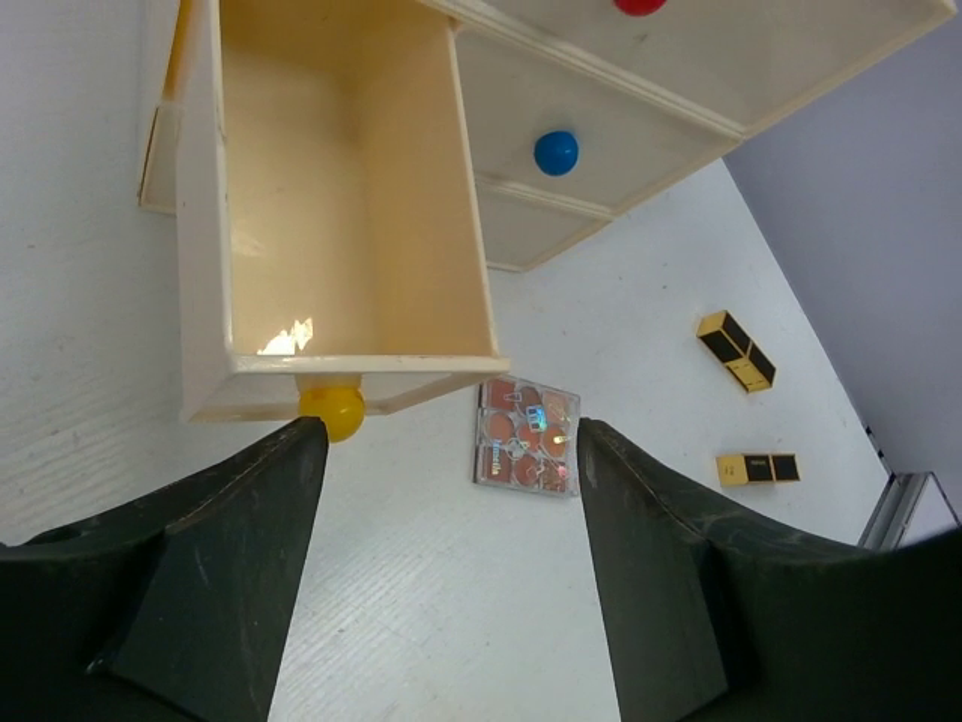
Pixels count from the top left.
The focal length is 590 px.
Query: If the gripper were lined up over the yellow knob at <338, 405> but meant to reach the palette at <526, 420>, which way should it shift in the image, left or right? Format: JSON
Result: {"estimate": "right"}
Query: Suppose you skip the palette at <526, 420> except when it is farther from the camera than the yellow knob at <338, 405>. Do you skip the palette at <526, 420>? Format: JSON
Result: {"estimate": "no"}
Query: If the yellow knob at <338, 405> were moved slightly rightward in the frame, would it get farther from the palette at <526, 420> in the image? Format: JSON
Result: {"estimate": "no"}
